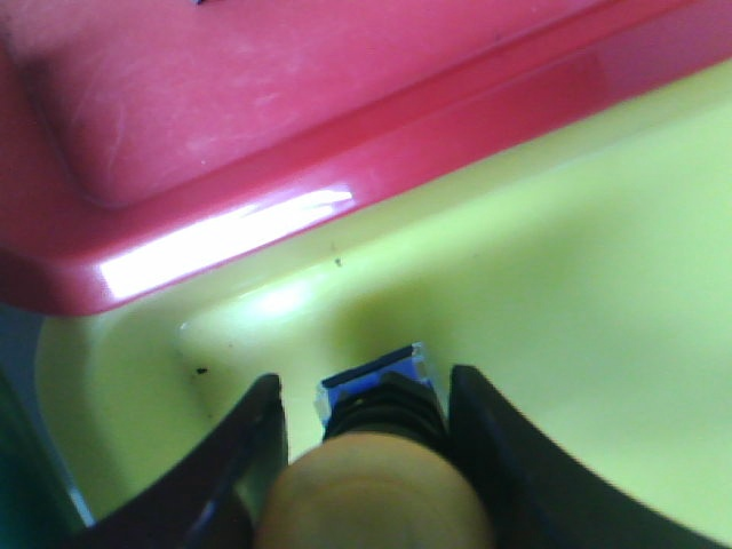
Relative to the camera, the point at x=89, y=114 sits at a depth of 6.2 in.
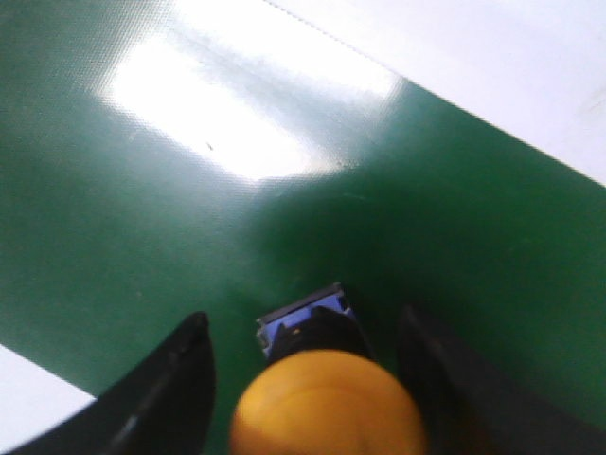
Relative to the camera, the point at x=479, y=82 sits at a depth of 8.8 in.
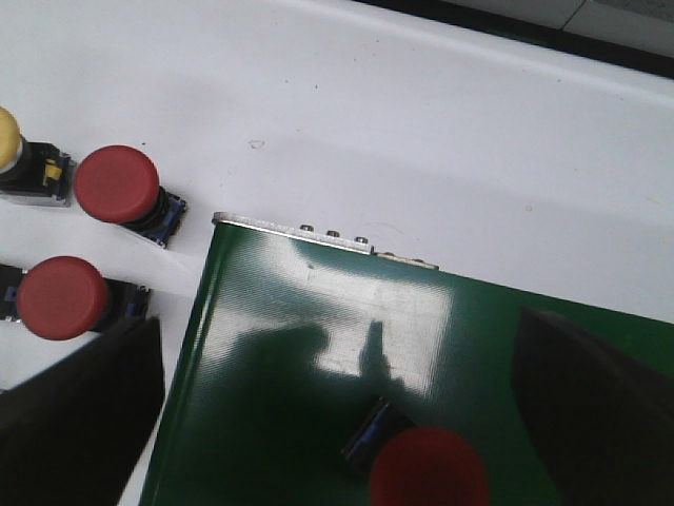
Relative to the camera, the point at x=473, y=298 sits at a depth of 9.9 in.
